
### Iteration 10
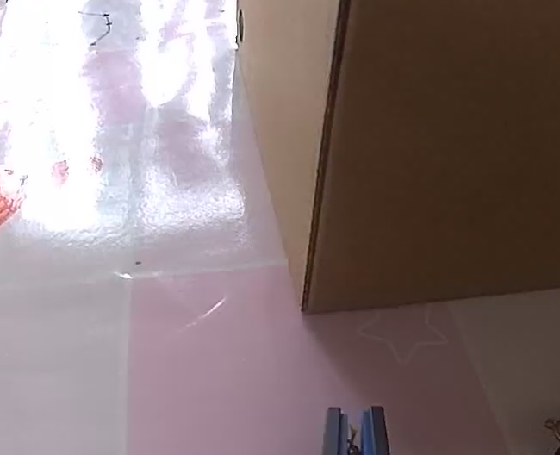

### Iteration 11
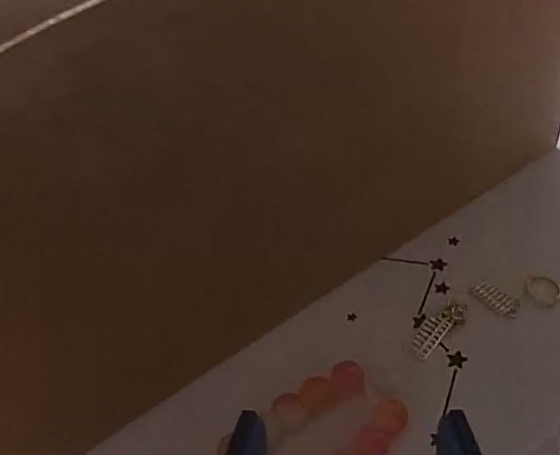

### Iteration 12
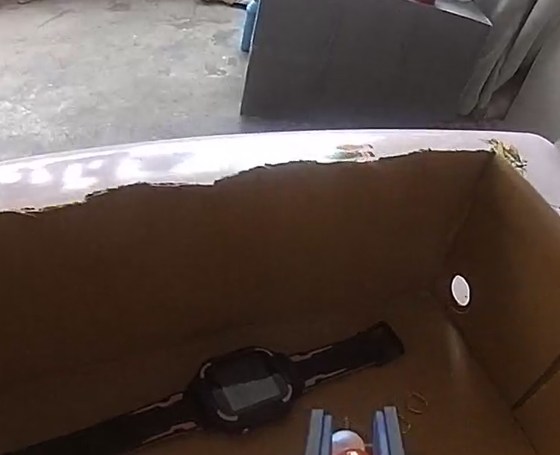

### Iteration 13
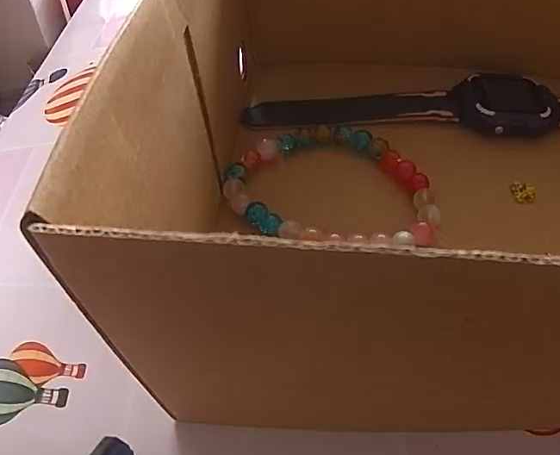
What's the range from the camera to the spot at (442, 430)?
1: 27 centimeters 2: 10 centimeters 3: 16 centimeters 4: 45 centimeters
3
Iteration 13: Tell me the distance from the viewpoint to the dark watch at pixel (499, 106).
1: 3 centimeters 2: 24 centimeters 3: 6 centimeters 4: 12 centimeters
2
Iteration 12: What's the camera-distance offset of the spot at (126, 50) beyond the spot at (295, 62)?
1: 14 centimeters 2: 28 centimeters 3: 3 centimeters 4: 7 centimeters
2
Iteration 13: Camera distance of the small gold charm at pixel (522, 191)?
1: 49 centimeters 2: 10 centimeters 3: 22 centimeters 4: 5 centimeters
3
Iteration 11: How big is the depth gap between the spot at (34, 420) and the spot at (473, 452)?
3 centimeters
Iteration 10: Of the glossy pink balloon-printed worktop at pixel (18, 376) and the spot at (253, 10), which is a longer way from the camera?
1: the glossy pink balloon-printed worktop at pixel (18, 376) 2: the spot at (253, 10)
2
